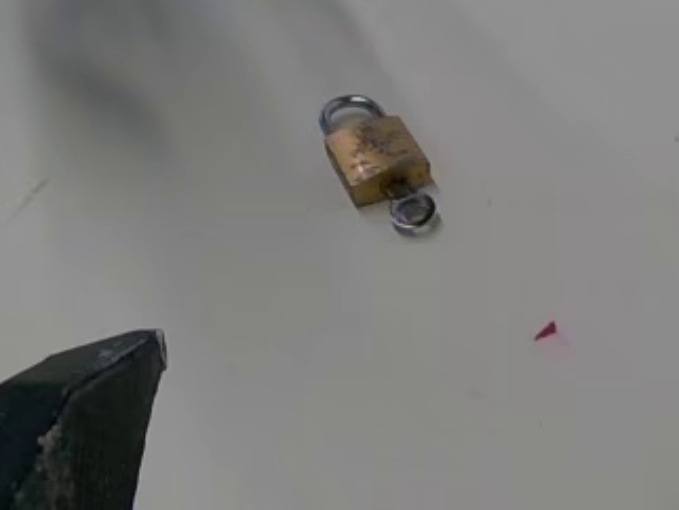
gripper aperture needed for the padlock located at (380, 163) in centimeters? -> About 2.3 cm across.
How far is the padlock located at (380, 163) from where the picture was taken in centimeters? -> It's about 23.0 cm away.
